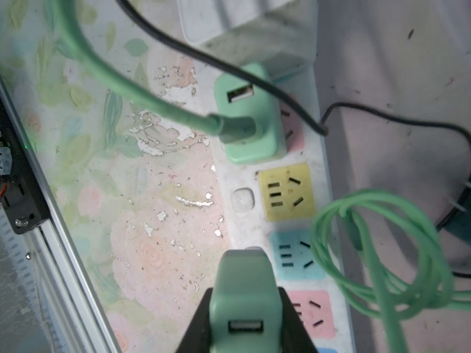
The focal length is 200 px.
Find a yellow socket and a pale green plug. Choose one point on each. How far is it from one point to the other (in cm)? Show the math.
Yellow socket: at (287, 190), depth ~ 13.5 cm
Pale green plug: at (243, 287), depth ~ 7.5 cm
Gap in the image plane ~ 4.4 cm
Depth gap = 13.5 - 7.5 = 6.0 cm
Distance = sqrt(gap in the image plane**2 + depth gap**2) = sqrt(4.4**2 + 6.0**2) = 7.4 cm
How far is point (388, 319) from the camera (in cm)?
6.9
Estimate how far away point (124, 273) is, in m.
0.23
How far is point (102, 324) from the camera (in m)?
0.26
